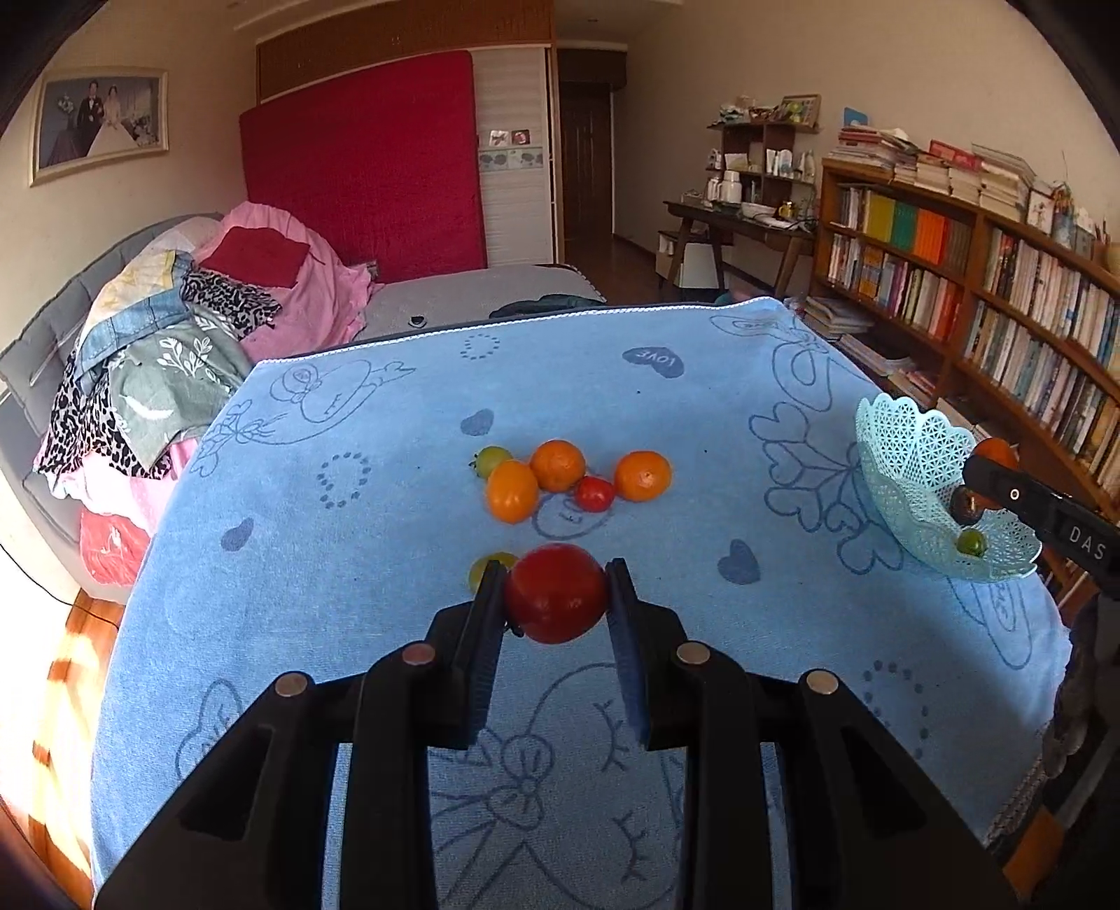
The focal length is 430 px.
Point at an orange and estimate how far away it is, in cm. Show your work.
Position in the image: (558, 465)
Edge pixels: (546, 441), (570, 488)
Span in pixels = sqrt((570 - 546)**2 + (488 - 441)**2) = 53 px
Actual span ~ 3.7 cm
Depth = focal length * actual span / span in pixels = 430 * 3.7 / 53 = 30.0 cm
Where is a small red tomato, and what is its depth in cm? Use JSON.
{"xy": [593, 494], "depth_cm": 29.6}
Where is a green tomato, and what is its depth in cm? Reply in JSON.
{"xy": [491, 456], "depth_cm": 31.7}
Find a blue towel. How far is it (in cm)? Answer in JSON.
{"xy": [324, 519], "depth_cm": 29.3}
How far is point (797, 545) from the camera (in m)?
0.270
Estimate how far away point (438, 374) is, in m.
0.450
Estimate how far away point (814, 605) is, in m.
0.233
